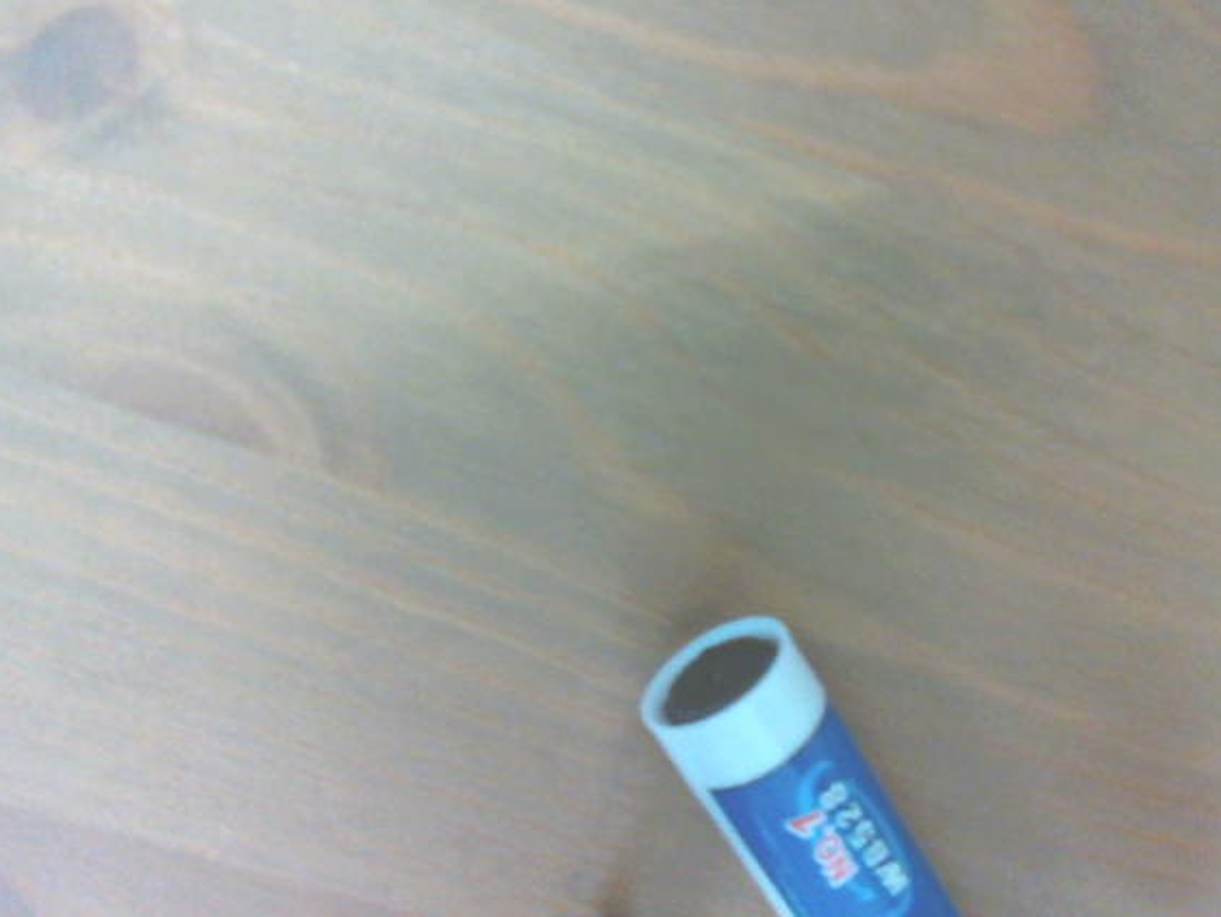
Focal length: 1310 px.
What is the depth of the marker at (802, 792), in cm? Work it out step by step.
Real span ≈ 1.5 cm
Edge pixels: (728, 838), (859, 757)
Span in the image = √((859 - 728)² + (838 - 757)²) = 154 px
Distance = focal length × real span / span in the image = 1310 × 1.5 / 154 = 12.8 cm
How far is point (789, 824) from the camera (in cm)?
12.5
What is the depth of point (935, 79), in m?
0.125
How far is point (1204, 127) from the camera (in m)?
0.128
